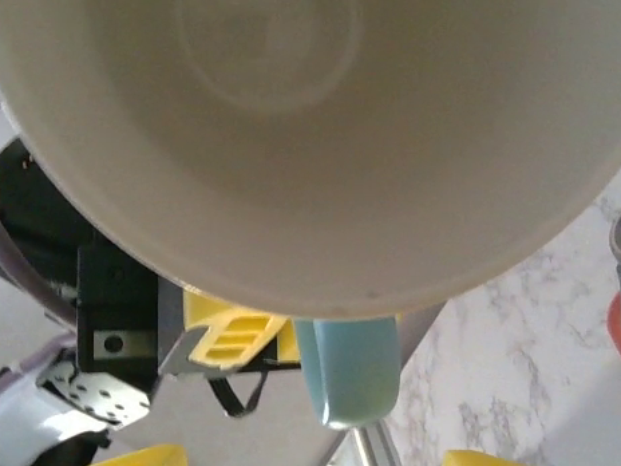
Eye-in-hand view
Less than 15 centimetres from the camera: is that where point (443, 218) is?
yes
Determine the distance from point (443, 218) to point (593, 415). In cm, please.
approx. 42.3 centimetres
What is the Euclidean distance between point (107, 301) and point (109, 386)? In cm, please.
approx. 12.6 centimetres
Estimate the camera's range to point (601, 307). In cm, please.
approx. 46.8 centimetres
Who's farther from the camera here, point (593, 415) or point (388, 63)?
point (593, 415)
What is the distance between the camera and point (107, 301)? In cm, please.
approx. 16.4 centimetres
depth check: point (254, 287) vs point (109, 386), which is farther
point (109, 386)
